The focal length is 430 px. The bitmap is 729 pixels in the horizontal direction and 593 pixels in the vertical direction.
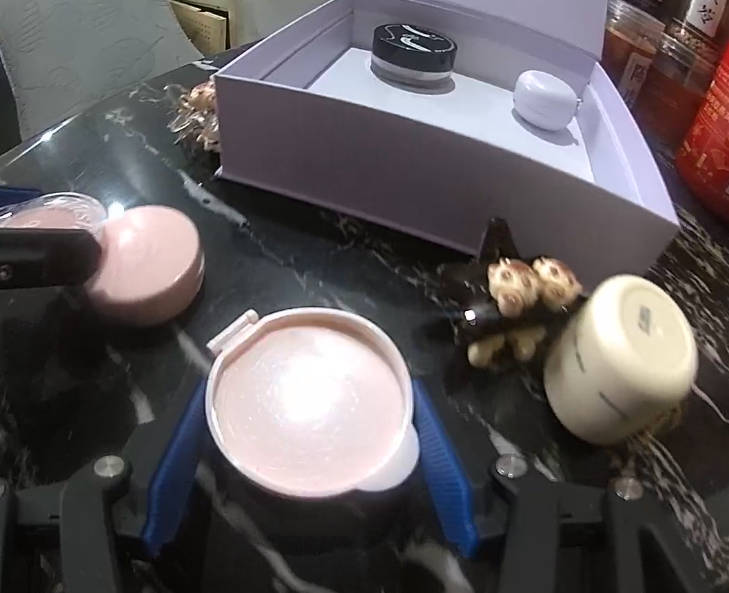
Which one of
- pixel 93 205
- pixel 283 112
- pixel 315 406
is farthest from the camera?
pixel 283 112

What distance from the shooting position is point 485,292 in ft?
0.48

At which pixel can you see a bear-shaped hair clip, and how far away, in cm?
(526, 292), 13.6 cm

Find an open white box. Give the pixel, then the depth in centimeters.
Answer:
[380, 167], 17.5 centimeters

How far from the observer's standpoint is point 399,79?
0.28 meters

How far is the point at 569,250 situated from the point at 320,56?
0.720 feet

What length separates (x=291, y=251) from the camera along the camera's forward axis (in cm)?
18.2

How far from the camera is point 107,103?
243 millimetres

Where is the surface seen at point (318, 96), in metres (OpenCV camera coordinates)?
(-0.017, -0.080, 0.156)

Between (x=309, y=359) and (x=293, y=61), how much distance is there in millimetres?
203

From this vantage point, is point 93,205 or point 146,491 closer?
point 146,491

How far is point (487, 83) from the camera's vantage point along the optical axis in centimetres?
31.9

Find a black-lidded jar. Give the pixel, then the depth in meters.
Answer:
[415, 49], 0.267 meters

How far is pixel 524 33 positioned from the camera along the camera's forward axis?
0.28 metres

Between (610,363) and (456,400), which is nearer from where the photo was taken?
(610,363)

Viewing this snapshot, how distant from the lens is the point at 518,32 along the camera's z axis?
282 millimetres

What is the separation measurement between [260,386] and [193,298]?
67 mm

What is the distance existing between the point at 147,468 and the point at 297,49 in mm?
250

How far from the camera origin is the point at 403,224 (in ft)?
0.64

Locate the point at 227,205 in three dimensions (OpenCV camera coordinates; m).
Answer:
(-0.066, -0.044, 0.195)

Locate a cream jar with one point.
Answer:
(621, 367)

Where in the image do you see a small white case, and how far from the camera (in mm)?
(546,91), 257 mm
